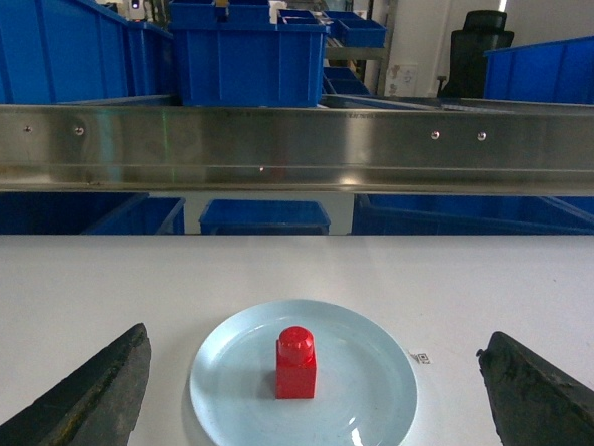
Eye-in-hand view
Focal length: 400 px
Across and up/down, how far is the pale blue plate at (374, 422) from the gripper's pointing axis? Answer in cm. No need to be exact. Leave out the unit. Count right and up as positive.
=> (6, -20)
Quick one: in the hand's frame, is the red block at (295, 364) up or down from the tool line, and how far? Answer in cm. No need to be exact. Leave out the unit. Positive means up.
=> -16
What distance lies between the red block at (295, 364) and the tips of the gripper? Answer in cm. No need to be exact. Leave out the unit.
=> 22
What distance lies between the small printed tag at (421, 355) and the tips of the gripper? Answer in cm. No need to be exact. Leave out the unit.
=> 31
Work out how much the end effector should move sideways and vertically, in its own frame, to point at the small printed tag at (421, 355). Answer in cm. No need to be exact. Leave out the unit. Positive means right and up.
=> (12, -21)
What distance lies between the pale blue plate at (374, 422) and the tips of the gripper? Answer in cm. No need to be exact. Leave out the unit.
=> 24
